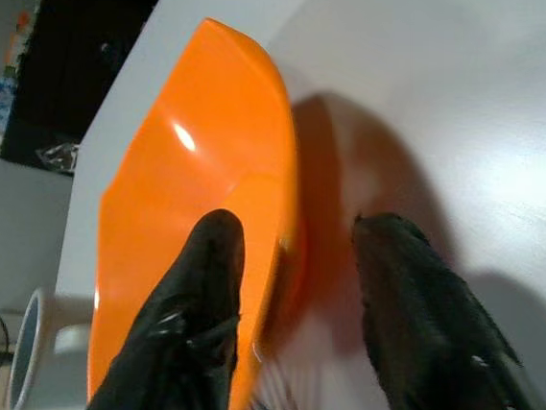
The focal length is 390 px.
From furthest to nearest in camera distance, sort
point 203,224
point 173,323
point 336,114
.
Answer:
point 336,114 > point 203,224 > point 173,323

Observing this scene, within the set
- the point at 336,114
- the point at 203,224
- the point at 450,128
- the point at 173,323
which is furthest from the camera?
the point at 336,114

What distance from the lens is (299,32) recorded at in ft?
0.717

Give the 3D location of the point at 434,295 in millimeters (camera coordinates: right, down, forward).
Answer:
(28, 15, 67)

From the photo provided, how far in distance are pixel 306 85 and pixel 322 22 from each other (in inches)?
1.36

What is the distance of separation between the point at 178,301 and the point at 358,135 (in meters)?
0.122

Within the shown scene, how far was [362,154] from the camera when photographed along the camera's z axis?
0.536 feet

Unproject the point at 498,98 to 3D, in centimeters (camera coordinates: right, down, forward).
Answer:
(7.0, -3.3, 11.9)

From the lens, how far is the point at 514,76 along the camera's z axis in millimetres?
117

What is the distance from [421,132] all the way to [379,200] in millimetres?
29

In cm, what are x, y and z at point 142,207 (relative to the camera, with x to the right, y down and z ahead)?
(-8.3, 0.2, 24.6)

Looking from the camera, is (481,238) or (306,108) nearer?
(481,238)

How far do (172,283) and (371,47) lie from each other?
0.143 metres

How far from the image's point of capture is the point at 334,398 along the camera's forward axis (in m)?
0.147

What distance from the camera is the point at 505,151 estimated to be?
0.115 meters

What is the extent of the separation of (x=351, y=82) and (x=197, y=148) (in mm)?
104

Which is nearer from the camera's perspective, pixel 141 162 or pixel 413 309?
pixel 413 309

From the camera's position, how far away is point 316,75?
19.8cm

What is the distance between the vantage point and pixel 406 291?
0.069 meters

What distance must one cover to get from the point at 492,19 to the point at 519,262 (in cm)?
7.9

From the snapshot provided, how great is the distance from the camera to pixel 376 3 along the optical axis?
17.3 centimetres

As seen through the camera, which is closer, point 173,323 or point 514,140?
point 173,323

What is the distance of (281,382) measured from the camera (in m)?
0.173
